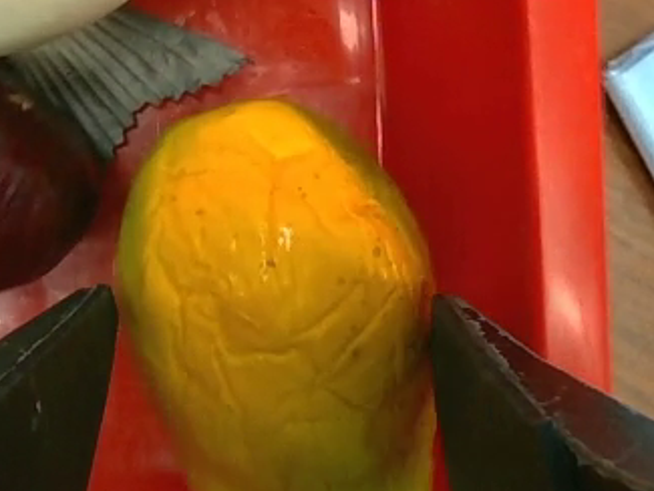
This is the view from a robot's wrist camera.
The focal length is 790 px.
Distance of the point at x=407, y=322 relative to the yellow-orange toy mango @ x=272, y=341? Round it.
1 in
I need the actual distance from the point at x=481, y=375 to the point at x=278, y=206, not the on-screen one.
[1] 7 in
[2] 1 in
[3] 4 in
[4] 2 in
[4]
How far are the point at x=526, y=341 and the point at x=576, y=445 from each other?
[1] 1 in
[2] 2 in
[2]
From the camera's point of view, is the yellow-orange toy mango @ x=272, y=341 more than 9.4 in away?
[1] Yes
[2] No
[2]
